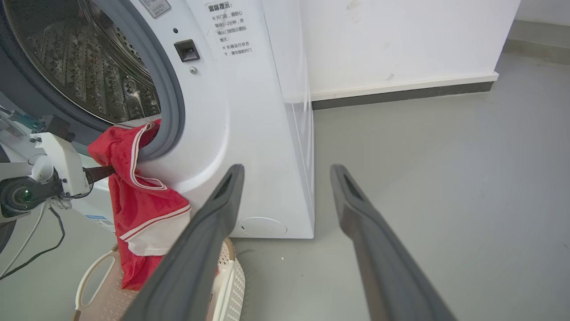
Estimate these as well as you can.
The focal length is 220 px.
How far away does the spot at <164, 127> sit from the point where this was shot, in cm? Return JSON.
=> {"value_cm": 33}
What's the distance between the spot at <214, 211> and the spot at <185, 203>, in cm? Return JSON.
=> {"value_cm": 40}
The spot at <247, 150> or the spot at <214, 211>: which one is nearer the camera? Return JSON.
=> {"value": "spot at <214, 211>"}
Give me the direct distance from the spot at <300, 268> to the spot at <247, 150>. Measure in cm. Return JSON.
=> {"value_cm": 34}
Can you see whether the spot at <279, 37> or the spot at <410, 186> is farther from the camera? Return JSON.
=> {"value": "spot at <410, 186>"}
